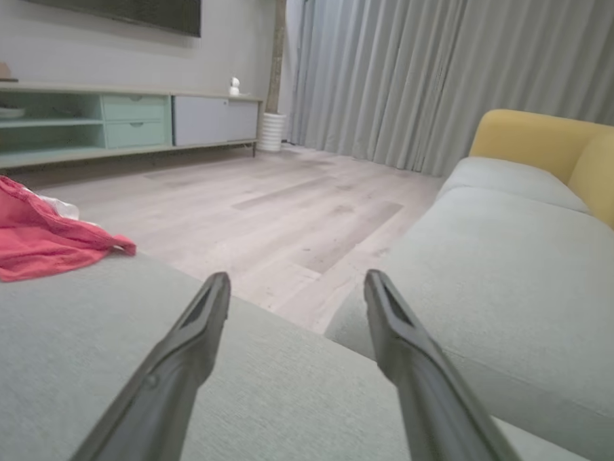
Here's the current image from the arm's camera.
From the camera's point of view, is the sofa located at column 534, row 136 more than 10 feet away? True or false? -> False.
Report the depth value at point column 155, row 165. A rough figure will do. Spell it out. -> Eight feet.
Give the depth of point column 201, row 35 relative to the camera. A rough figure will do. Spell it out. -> Nine feet.
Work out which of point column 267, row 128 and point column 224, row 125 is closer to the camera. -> Point column 224, row 125.
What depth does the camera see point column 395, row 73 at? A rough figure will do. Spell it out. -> Eleven feet.
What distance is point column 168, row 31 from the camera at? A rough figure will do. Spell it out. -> Eight feet.
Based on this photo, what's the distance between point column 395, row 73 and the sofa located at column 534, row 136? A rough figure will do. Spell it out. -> Five feet.
